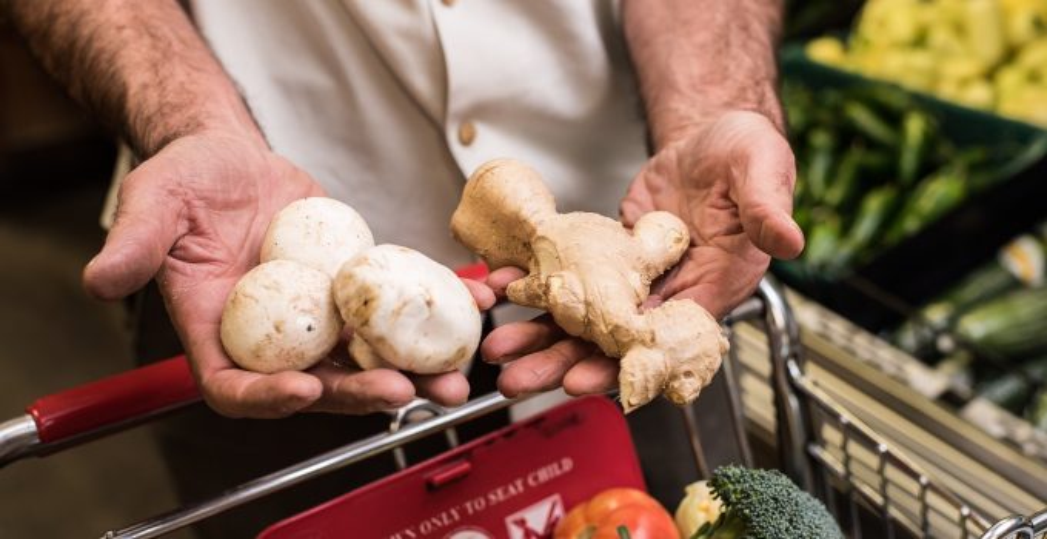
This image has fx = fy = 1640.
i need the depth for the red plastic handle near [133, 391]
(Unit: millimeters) 801
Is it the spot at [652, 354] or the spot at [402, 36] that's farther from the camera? spot at [402, 36]
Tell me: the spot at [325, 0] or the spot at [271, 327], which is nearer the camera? spot at [271, 327]
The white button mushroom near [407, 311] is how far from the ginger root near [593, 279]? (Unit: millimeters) 97
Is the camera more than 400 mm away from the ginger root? Yep
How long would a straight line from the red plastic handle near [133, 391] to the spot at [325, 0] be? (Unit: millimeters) 299
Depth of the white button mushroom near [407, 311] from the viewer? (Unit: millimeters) 761
